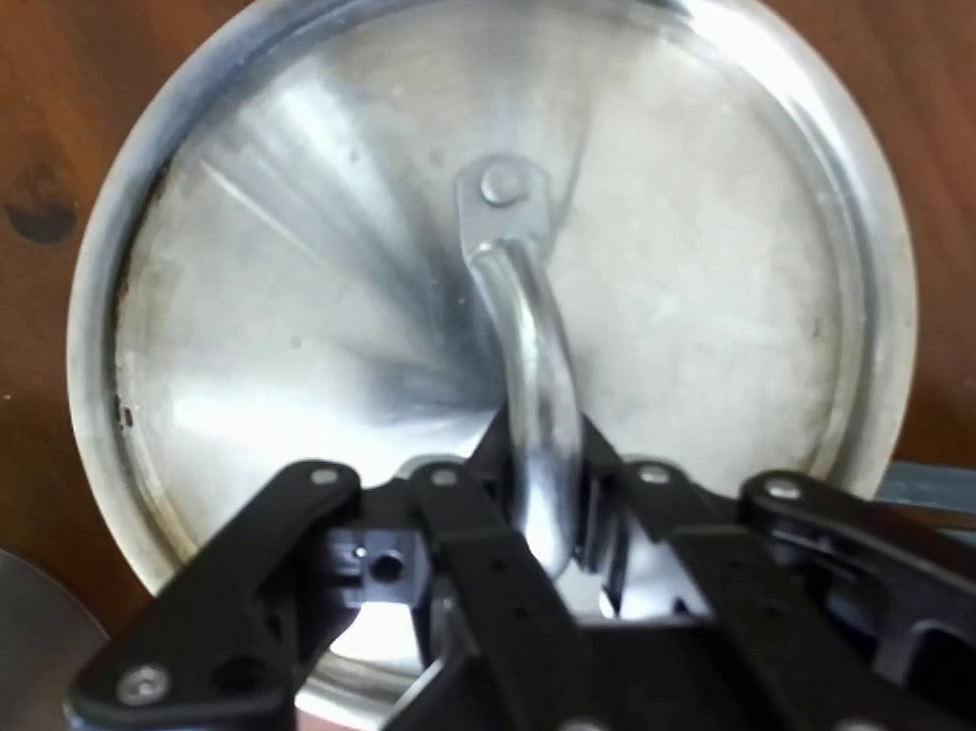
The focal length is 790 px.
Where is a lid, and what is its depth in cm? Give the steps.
Position in the image: (280, 327)
Edge pixels: (73, 298), (895, 191)
Span in the image = sqrt((895 - 73)**2 + (298 - 191)**2) = 829 px
Actual span ~ 17.4 cm
Depth = focal length * actual span / span in the image = 790 * 17.4 / 829 = 16.6 cm
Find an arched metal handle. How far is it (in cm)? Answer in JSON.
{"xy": [503, 182], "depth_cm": 16.5}
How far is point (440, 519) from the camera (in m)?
0.113
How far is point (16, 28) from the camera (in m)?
0.211
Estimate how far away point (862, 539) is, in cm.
10.9
